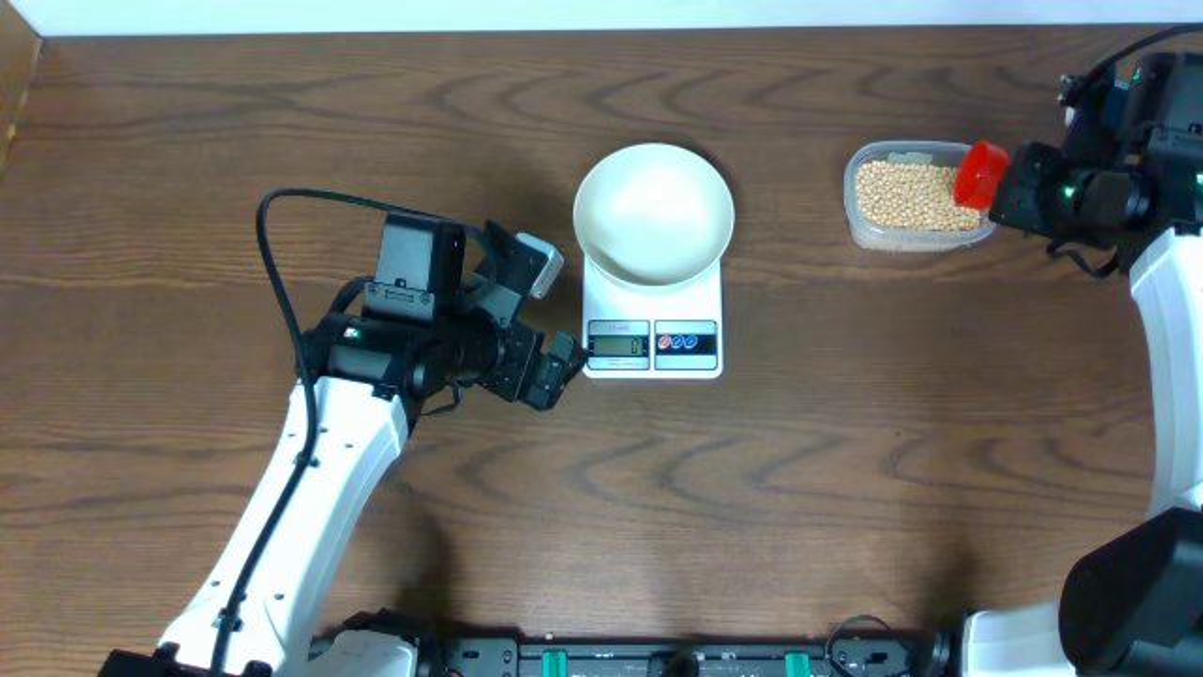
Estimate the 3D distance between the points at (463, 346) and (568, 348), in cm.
9.2
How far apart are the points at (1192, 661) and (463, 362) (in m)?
0.48
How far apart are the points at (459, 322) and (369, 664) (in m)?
0.26
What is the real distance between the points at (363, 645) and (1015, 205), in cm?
61.4
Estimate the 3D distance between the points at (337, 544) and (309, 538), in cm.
3.2
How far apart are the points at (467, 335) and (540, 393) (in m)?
0.09
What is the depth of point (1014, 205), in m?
0.68
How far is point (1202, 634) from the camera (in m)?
0.44
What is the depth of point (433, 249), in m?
0.59
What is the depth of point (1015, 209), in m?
0.68
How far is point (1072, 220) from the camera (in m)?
0.64
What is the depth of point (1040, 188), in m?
0.68
